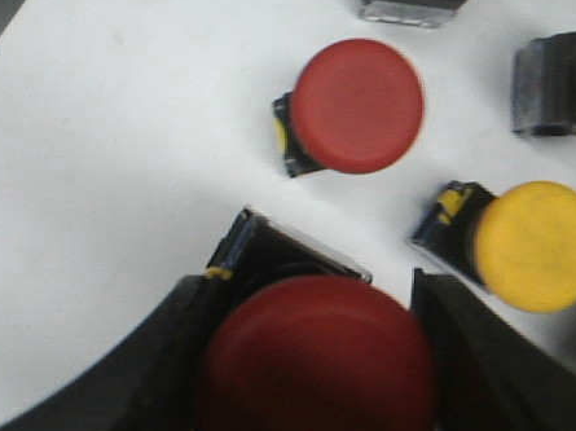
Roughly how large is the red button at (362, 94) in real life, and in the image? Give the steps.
Physical size ~ 3.8 cm
Edges: (327, 166), (387, 46)
Apparent size = sqrt((387 - 327)**2 + (166 - 46)**2) = 134 px
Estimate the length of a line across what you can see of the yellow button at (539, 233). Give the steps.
Physical size ~ 3.7 cm
Edges: (539, 181), (539, 311)
Apparent size = 311 - 181 = 130 px
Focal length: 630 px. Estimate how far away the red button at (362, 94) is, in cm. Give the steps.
Depth = focal length * physical size / apparent size = 630 * 3.8 / 134 = 17.9 cm
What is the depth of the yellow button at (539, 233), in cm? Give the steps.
Depth = focal length * physical size / apparent size = 630 * 3.7 / 130 = 17.9 cm
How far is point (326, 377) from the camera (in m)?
0.096
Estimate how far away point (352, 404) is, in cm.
9.6
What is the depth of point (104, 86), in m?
0.242
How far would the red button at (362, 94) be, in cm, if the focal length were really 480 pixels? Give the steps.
Depth = focal length * physical size / apparent size = 480 * 3.8 / 134 = 13.6 cm
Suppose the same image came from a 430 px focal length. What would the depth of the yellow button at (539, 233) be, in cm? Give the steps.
Depth = focal length * physical size / apparent size = 430 * 3.7 / 130 = 12.2 cm
